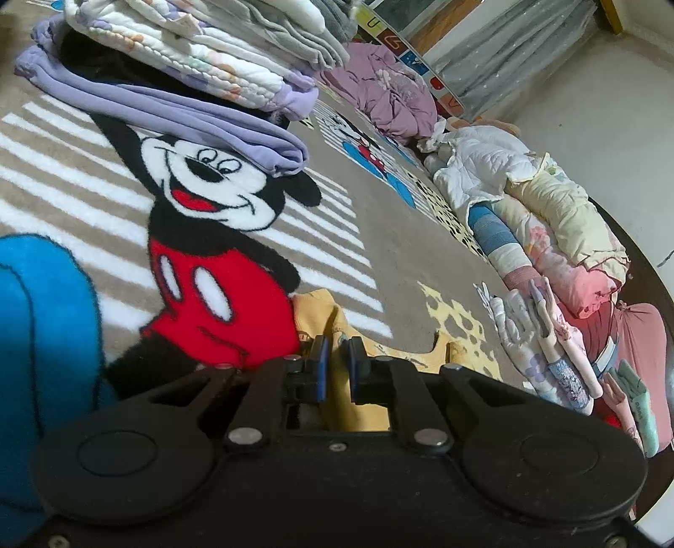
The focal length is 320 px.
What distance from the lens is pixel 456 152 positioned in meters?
1.072

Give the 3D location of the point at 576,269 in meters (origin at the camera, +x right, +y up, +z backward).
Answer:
(0.603, 0.004, -0.628)

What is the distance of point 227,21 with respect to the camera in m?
0.161

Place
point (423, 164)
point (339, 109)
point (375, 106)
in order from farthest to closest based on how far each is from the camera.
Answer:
point (423, 164) > point (375, 106) > point (339, 109)

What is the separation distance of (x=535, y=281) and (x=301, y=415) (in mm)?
534

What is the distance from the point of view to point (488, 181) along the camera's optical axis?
2.978 ft

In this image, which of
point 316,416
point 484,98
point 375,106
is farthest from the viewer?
point 484,98

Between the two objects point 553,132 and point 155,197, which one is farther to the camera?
point 553,132

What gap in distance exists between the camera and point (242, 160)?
0.767 feet

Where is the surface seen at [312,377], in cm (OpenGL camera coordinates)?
(-0.9, -3.4, -9.8)

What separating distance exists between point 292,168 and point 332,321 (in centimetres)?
14.7

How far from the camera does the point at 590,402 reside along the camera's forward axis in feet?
1.215

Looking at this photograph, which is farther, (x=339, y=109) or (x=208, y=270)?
(x=339, y=109)

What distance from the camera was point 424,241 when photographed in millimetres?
450

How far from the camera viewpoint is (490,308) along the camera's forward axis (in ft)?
1.658

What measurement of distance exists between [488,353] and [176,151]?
0.380 metres

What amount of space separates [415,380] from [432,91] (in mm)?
1730

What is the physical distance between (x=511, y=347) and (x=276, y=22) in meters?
0.483

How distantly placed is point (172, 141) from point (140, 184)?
0.203 ft

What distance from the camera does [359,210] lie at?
1.104 feet

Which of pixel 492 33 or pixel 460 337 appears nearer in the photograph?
pixel 460 337

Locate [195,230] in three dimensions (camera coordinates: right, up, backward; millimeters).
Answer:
(-75, 21, -152)

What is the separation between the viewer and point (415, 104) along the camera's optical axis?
118.2 centimetres
